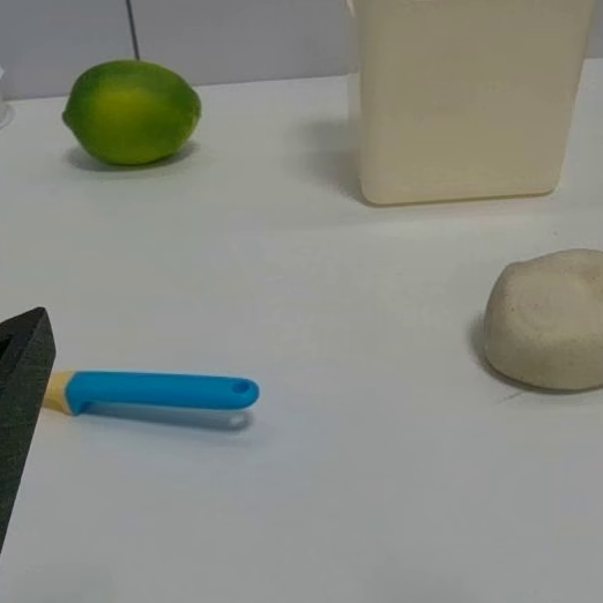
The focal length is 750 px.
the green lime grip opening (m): 0.08
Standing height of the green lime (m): 0.06
